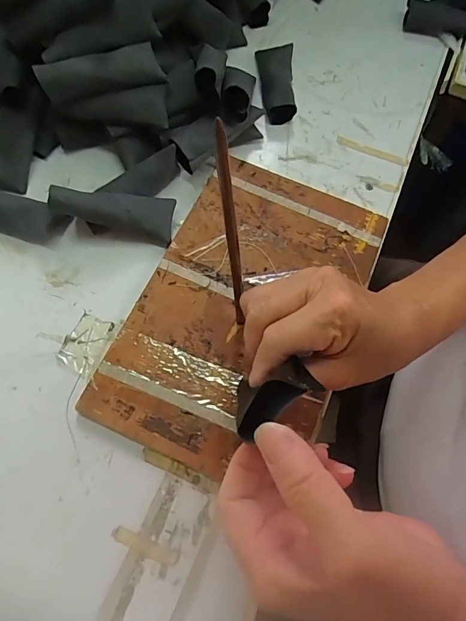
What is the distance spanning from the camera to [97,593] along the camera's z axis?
0.305 meters

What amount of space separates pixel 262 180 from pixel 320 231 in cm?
7.9

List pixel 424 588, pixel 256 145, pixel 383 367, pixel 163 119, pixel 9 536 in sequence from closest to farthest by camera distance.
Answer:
pixel 424 588 → pixel 383 367 → pixel 9 536 → pixel 163 119 → pixel 256 145

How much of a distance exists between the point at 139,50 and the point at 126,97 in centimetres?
4.4

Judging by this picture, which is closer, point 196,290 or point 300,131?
point 196,290

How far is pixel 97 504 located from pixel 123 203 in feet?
0.798

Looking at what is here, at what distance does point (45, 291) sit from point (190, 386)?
0.160 meters

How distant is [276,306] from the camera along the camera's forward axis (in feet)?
0.725

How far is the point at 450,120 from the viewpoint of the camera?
0.493 meters

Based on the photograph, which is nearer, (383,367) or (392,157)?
(383,367)

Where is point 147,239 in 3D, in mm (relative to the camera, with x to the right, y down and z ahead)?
(-80, -68, 379)

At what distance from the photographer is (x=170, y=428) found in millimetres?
325

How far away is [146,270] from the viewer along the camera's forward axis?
372 mm

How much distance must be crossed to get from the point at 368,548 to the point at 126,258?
0.305 meters

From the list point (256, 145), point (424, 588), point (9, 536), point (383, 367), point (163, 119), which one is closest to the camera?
point (424, 588)

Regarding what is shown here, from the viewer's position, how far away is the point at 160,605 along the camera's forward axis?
0.301m

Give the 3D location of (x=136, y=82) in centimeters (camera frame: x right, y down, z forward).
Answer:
(-8.9, -21.2, 36.1)

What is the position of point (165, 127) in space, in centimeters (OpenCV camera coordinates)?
(-6.5, -17.7, 37.9)

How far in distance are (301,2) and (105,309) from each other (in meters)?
0.447

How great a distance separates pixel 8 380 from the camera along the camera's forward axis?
0.348 m

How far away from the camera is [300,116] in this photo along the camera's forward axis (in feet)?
1.398

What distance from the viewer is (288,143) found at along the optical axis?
41.9cm
